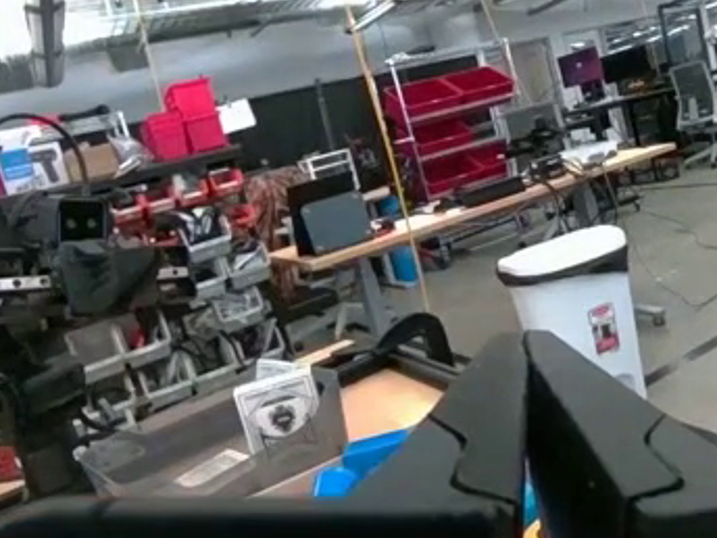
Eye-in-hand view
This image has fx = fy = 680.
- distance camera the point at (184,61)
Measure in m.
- 5.087m
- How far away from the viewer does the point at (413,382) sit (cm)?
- 76.1cm
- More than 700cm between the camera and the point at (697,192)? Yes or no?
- no
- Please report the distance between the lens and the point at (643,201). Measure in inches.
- 204.3in
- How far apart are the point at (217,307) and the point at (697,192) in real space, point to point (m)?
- 4.031m
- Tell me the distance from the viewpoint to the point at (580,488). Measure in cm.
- 7.0cm
